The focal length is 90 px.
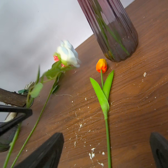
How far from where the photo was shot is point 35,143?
34.8cm

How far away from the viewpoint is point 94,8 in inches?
7.16

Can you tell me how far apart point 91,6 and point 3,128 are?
11.87 inches

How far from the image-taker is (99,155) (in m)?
0.173

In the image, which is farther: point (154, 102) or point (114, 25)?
point (114, 25)

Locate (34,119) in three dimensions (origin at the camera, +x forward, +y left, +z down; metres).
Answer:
(0.450, 0.205, 0.144)

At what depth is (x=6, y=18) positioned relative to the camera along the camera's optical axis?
516 millimetres

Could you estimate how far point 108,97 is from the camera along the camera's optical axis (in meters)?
0.223

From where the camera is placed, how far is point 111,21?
18.9 cm

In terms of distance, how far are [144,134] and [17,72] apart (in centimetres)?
81.3

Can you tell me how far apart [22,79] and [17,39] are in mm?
295

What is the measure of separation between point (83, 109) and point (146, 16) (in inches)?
13.18

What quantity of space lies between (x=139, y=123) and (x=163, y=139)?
3.38 inches

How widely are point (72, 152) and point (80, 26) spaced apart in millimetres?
503

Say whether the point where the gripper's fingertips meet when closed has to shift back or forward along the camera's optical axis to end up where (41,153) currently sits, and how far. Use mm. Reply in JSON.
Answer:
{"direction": "back", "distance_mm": 20}

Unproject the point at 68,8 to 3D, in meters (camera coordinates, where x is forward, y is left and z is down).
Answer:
(0.452, 0.064, -0.322)

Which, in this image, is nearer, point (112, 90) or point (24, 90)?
point (112, 90)

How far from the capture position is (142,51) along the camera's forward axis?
21.6 cm

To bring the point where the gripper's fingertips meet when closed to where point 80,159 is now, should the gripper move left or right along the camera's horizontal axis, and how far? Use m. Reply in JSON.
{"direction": "left", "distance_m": 0.028}

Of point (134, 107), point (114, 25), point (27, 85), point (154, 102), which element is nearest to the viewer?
point (154, 102)

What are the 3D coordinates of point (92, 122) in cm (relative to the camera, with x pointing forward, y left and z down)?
(22.3, -2.2, 8.5)

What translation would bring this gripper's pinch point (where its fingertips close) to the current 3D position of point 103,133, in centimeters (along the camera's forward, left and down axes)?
(9.8, -1.7, 4.3)

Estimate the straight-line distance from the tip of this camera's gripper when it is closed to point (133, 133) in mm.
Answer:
88

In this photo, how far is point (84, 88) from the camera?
31.1 centimetres

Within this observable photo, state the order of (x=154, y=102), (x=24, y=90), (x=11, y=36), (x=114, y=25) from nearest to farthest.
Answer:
(x=154, y=102), (x=114, y=25), (x=11, y=36), (x=24, y=90)

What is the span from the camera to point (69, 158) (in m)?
0.219

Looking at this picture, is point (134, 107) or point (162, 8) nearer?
point (134, 107)
